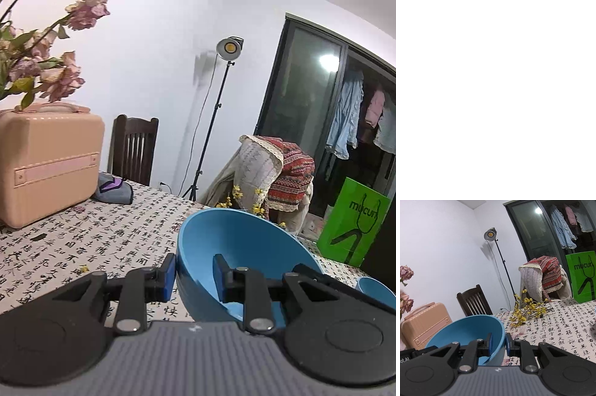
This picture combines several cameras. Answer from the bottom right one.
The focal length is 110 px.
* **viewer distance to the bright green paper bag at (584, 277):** 0.47 meters
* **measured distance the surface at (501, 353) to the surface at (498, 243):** 1.99 meters
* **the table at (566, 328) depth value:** 0.38 meters
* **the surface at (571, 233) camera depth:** 1.87 meters
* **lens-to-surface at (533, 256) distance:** 1.93 meters
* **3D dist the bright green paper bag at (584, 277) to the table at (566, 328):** 0.32 meters
